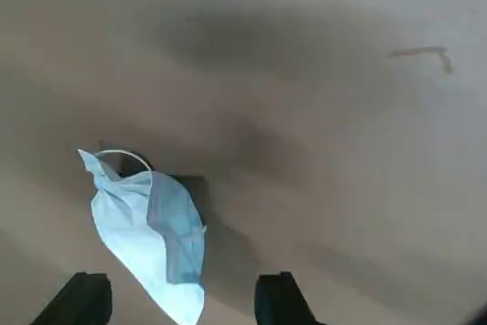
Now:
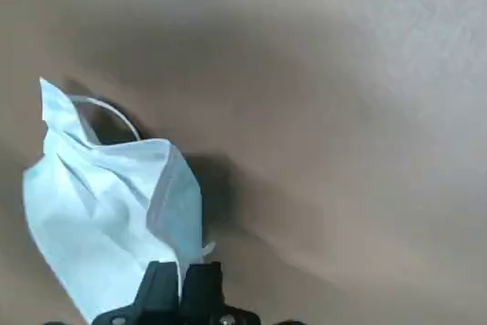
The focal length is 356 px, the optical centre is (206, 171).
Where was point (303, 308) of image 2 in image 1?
[278, 265]
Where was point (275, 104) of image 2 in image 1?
[241, 129]
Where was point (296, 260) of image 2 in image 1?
[269, 231]
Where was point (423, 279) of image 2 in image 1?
[352, 240]
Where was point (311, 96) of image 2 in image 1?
[262, 122]
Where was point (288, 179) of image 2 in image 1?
[256, 176]
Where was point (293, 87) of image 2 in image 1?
[250, 117]
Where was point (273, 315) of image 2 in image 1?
[260, 271]
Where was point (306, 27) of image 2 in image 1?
[253, 81]
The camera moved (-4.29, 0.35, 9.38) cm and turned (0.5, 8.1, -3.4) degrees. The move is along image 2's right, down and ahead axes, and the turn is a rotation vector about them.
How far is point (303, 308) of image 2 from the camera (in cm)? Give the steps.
Same point in image 1: (278, 265)
Lens distortion: small
Without the rotation = (278, 265) rotated by (-0.5, -8.1, 3.4) degrees = (221, 269)
Parallax in x = 221 - 303 = -82 px
Pixels from centre = 221 - 206 = 15 px
Depth = (focal length * move right - pixels from centre * move ahead) / parallax = (356 * (-4.29) - 15 * 9.38) / (-82) = (-1527.24 - 140.7) / (-82) = -1667.94 / (-82) = 20.3 cm
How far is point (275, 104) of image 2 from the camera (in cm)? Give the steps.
Same point in image 1: (241, 129)
Lens distortion: small
Without the rotation = (241, 129) rotated by (-0.5, -8.1, 3.4) degrees = (193, 133)
Parallax in x = 193 - 275 = -82 px
Pixels from centre = 193 - 206 = -13 px
Depth = (focal length * move right - pixels from centre * move ahead) / parallax = (356 * (-4.29) - (-13) * 9.38) / (-82) = (-1527.24 - (-121.94)) / (-82) = -1405.3 / (-82) = 17.1 cm
